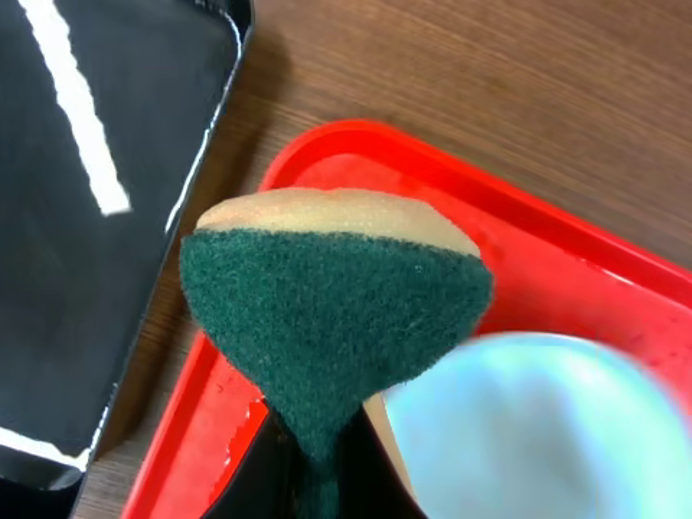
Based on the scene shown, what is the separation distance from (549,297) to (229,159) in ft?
0.62

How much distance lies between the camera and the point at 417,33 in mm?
244

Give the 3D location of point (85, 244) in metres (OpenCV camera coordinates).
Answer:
(-0.128, -0.008, 0.223)

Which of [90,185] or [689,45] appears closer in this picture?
[90,185]

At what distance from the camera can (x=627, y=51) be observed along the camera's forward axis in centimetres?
26.3

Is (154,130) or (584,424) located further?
(584,424)

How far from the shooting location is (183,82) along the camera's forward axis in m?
0.22

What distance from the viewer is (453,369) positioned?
9.41 inches

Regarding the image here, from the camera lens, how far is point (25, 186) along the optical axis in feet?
0.71

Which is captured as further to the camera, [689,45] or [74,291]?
[689,45]

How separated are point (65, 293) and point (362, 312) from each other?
20.6 cm

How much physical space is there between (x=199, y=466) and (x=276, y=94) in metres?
0.20

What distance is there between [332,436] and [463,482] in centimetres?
19.9

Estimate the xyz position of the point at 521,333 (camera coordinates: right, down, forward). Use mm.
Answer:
(90, 38, 246)

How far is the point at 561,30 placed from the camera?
0.26m

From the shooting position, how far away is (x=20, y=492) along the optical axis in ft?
0.72

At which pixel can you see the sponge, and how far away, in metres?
(333, 325), 0.073 metres

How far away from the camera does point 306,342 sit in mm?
73
